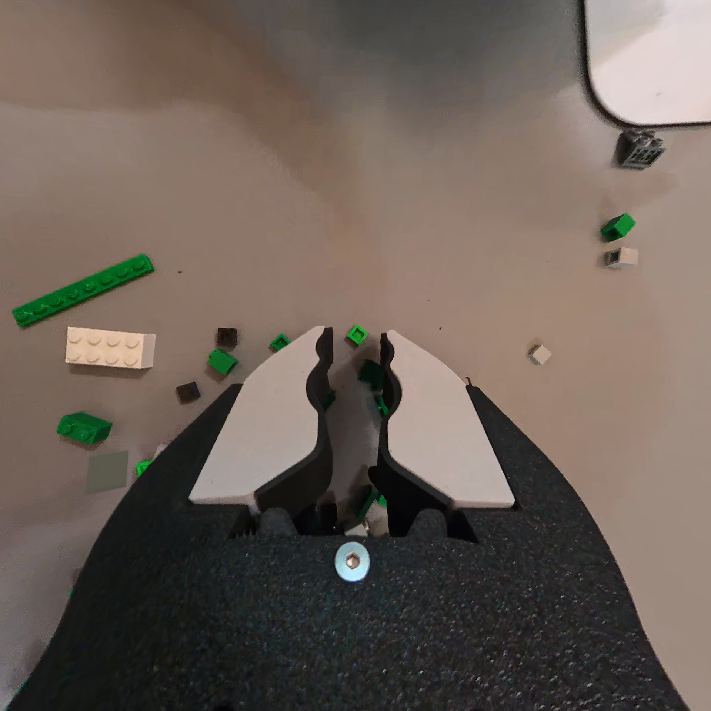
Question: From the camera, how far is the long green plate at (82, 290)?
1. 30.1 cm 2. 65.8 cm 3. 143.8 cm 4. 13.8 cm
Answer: 4.

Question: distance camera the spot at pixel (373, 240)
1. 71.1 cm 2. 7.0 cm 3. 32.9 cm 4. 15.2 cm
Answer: 4.

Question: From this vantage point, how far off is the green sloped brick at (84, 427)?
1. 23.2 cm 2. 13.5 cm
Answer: 2.

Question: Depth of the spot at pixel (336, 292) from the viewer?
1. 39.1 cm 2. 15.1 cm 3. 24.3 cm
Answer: 2.

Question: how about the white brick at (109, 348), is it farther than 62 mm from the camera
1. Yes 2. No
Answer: 1.

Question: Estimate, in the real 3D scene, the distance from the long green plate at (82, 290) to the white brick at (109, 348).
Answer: 3.1 cm.

